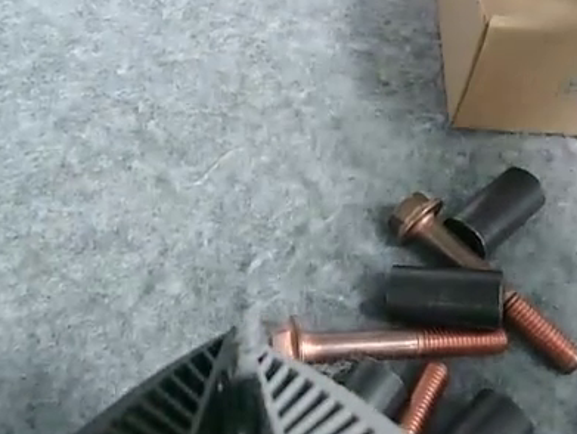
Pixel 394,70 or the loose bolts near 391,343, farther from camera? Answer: pixel 394,70
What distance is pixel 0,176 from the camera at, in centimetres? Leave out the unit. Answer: 24.1
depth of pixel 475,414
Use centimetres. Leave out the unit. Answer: 18.3
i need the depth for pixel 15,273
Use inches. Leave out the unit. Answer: 8.5
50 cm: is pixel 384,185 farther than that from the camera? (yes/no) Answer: no
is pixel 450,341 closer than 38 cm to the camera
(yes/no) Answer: yes
